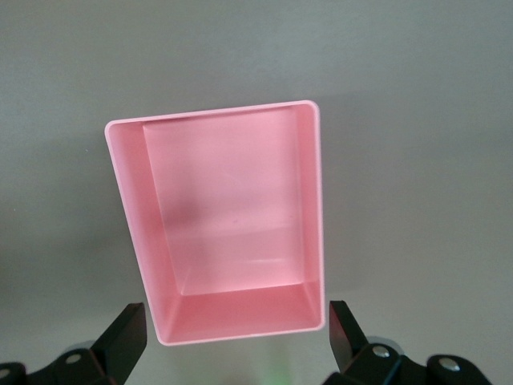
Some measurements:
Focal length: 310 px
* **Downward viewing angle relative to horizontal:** 71 deg
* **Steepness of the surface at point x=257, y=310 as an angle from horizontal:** 86 deg
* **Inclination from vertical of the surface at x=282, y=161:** 89 deg
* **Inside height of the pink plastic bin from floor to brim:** 4 inches
